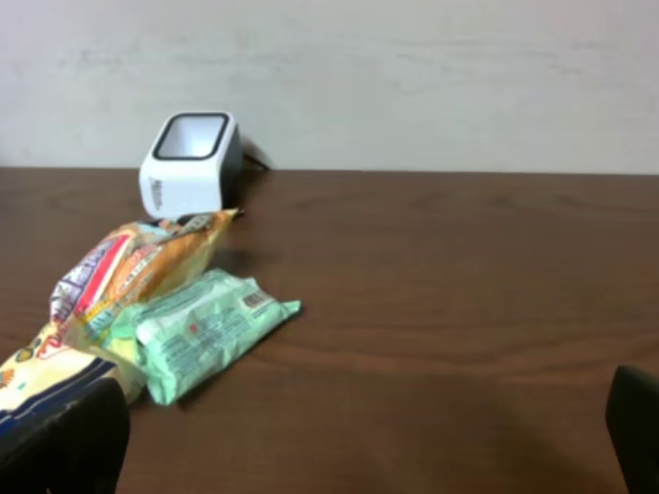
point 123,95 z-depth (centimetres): 61.2
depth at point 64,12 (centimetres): 56.9
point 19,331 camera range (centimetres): 38.0
